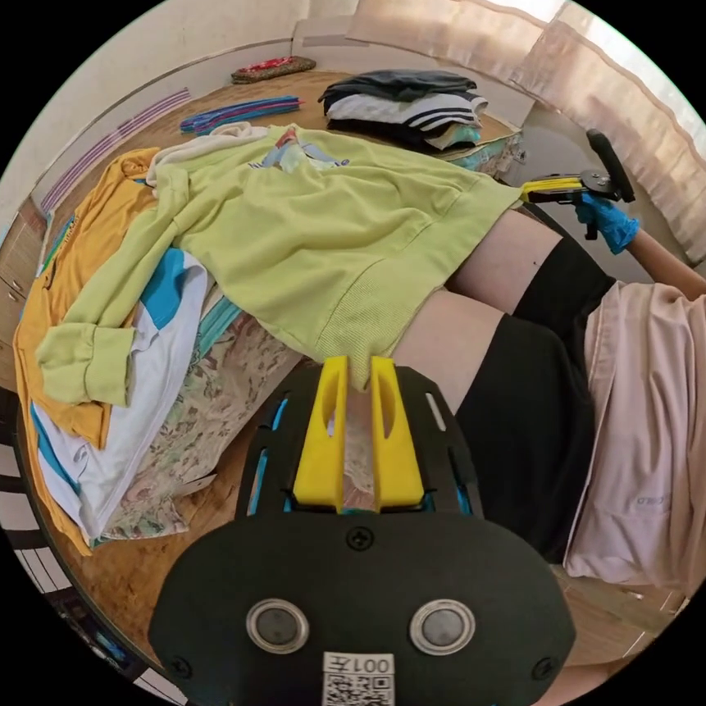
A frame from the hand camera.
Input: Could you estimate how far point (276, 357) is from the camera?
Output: From the viewpoint of this photo, point (276, 357) is 523mm away.
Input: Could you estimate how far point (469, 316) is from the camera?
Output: From the viewpoint of this photo, point (469, 316) is 208mm away.
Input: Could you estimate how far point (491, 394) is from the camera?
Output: From the viewpoint of this photo, point (491, 394) is 168mm away.
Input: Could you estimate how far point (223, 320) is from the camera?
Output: From the viewpoint of this photo, point (223, 320) is 277mm away.
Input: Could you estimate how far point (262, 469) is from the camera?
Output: From the viewpoint of this photo, point (262, 469) is 67mm away.
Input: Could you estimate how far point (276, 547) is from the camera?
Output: From the viewpoint of this photo, point (276, 547) is 42mm away.
